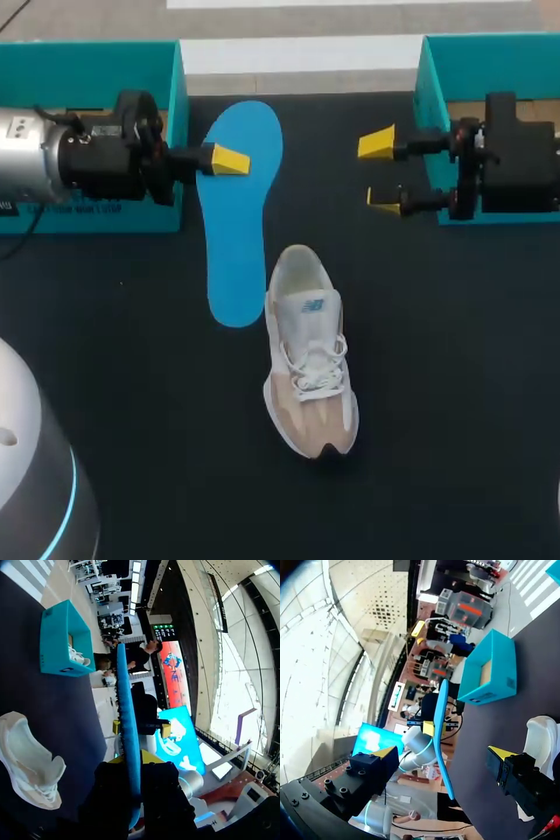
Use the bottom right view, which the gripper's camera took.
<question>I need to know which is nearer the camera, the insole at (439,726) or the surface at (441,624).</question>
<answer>The insole at (439,726).</answer>
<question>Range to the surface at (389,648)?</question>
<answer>6.40 metres.</answer>
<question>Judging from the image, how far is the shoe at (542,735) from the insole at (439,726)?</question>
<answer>0.24 metres.</answer>
